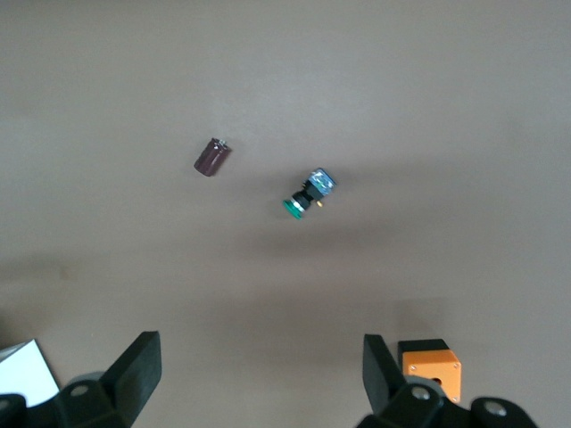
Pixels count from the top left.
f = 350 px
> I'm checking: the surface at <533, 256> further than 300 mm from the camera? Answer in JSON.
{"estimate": true}
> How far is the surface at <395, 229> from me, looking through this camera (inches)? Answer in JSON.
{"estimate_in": 21}
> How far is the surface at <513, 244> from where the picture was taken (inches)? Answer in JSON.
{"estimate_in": 21}
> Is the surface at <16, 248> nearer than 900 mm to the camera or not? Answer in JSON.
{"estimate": true}
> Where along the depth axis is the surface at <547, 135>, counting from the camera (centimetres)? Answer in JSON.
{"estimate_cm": 49}
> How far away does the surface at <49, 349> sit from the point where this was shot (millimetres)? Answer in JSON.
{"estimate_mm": 608}
